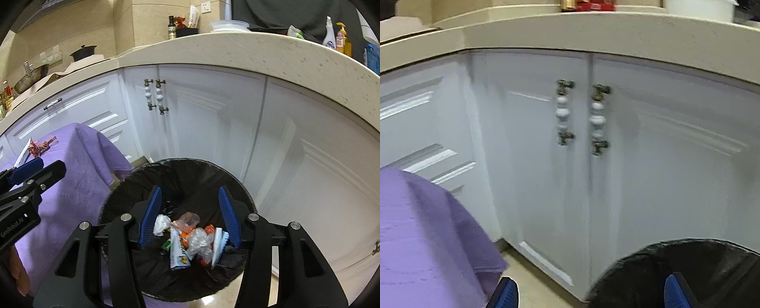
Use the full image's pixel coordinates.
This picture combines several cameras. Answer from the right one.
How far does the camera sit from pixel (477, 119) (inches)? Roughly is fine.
31 in
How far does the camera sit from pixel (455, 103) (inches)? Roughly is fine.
29 in
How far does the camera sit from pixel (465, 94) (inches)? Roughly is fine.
29 in
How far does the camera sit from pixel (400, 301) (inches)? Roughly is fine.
7 in
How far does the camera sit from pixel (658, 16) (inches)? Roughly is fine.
13 in
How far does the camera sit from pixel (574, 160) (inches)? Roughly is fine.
22 in
